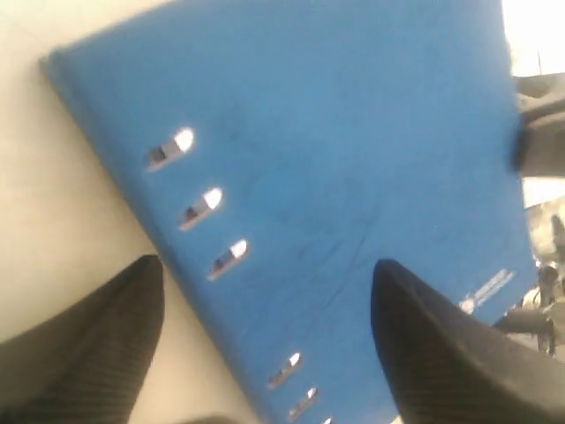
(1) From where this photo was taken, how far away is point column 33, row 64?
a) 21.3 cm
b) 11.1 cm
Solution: b) 11.1 cm
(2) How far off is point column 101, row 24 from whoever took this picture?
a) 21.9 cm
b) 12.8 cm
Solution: b) 12.8 cm
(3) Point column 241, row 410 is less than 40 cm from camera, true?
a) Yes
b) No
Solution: a) Yes
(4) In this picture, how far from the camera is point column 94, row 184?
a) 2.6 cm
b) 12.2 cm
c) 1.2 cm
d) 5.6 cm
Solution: b) 12.2 cm
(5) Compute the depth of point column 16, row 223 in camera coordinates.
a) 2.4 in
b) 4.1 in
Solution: b) 4.1 in
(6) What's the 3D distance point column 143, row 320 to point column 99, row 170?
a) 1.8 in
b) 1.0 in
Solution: a) 1.8 in
